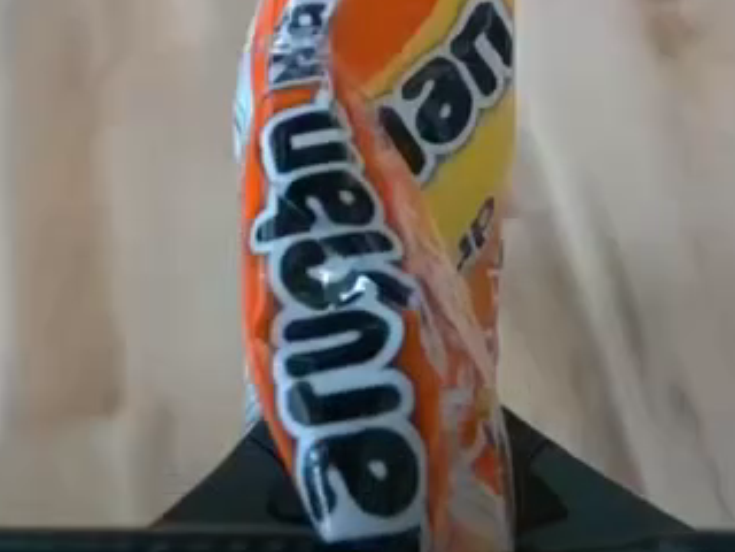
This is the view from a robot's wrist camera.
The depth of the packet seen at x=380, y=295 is 6.3 centimetres.
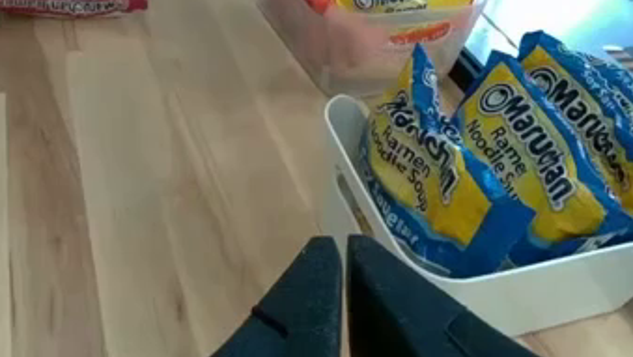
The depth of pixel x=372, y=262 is 9.3 centimetres.
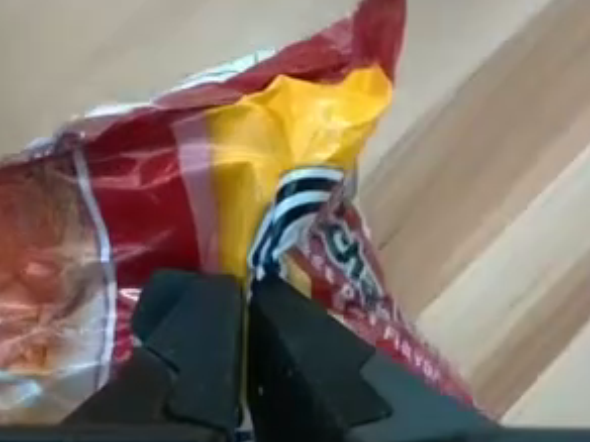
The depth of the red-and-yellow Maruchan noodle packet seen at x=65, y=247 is 10.6 centimetres.
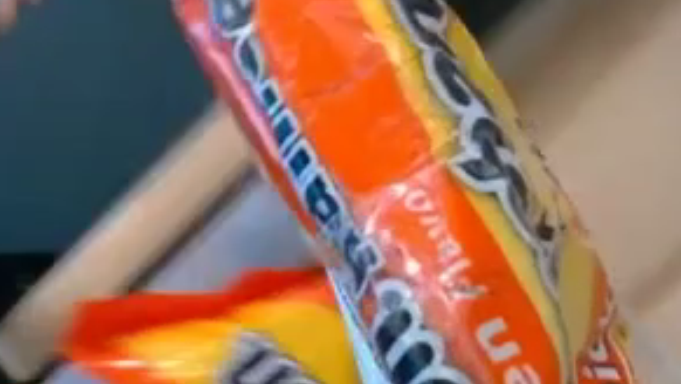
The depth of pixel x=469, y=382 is 7.3 centimetres.
